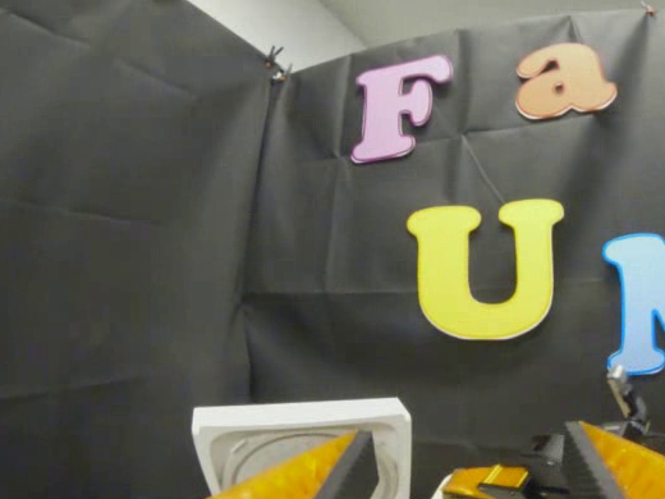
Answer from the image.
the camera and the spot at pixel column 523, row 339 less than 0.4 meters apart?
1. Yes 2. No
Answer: 2. No
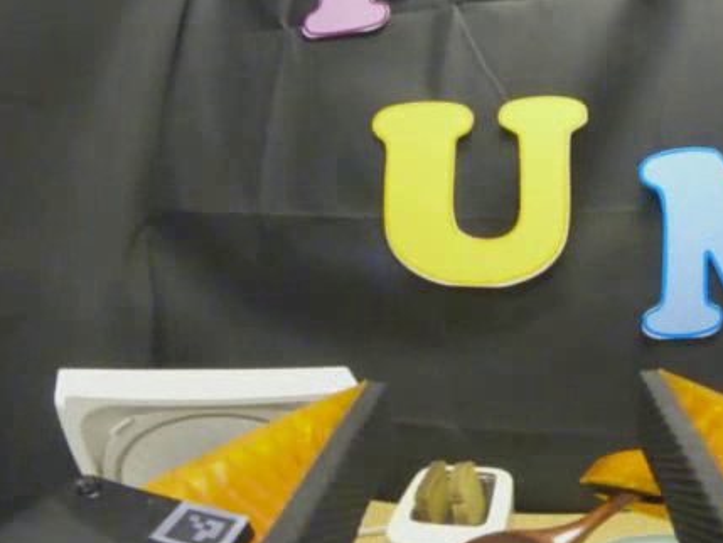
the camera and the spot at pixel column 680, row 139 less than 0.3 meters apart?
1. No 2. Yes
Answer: 1. No
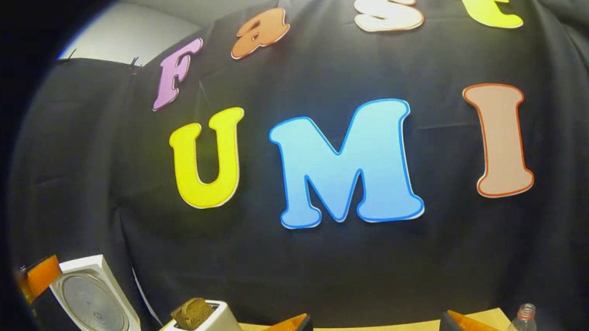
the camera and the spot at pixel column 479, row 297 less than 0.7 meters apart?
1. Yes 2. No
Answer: 1. Yes
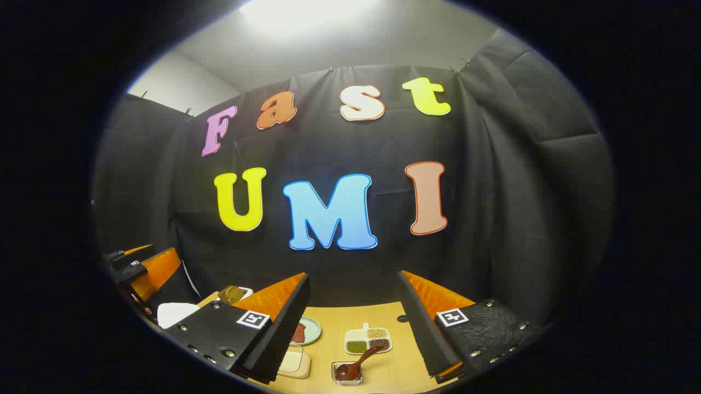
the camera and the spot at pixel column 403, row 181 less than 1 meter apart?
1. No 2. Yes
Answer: 2. Yes
